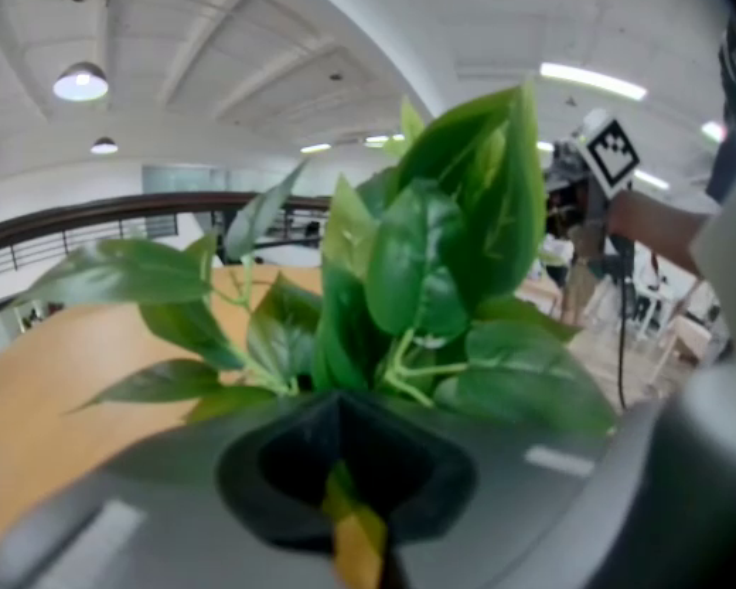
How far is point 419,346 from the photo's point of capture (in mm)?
110

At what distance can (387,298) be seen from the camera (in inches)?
4.18

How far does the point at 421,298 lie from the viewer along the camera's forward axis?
10.7 centimetres

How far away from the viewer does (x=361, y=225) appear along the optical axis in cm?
10.4

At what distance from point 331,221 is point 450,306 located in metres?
0.074

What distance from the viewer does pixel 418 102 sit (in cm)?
176.6

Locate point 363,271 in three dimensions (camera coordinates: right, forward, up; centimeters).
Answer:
(-0.2, 10.7, 1.2)

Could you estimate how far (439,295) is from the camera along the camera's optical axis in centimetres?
10.8

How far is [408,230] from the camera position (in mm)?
101

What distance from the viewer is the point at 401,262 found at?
0.104m

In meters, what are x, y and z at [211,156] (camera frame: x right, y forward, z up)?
(-3.598, 3.653, 3.296)

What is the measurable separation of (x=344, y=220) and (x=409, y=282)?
4.4cm

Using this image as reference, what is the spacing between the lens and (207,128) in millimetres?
3258

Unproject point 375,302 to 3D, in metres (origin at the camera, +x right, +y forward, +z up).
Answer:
(0.004, 0.106, -0.004)
